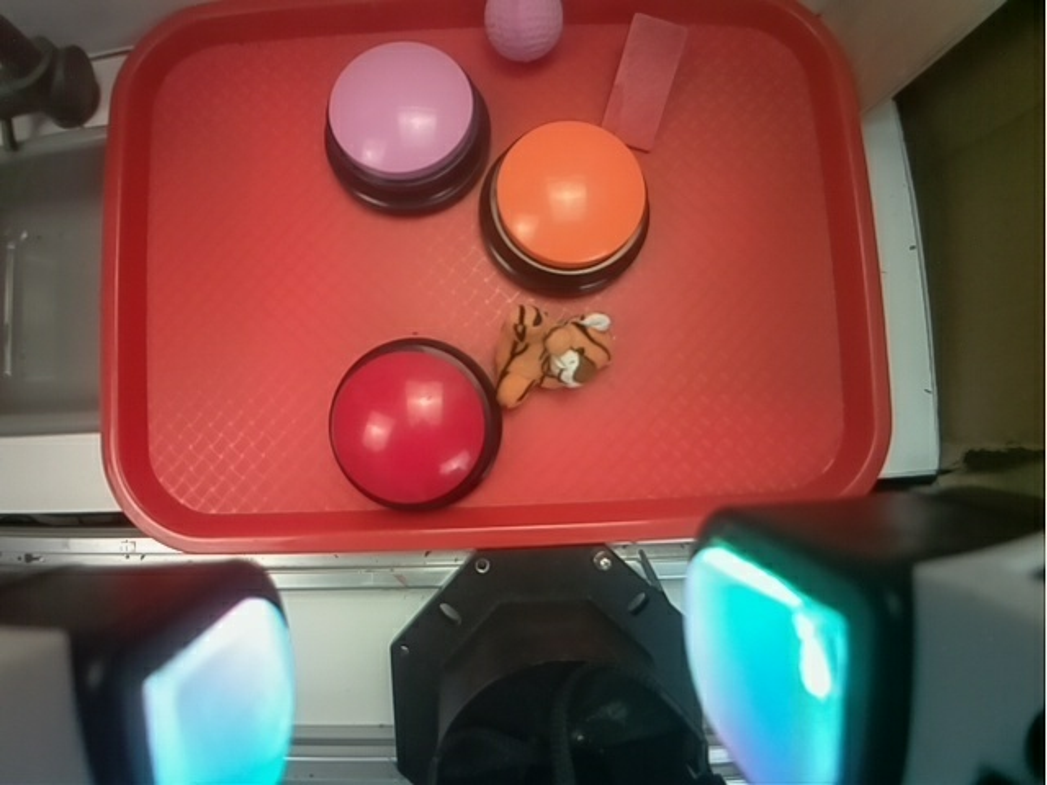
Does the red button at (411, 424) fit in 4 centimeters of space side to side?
no
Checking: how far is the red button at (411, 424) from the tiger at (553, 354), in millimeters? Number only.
72
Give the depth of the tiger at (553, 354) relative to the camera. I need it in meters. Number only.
0.249
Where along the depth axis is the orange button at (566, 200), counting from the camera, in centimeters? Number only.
25.2
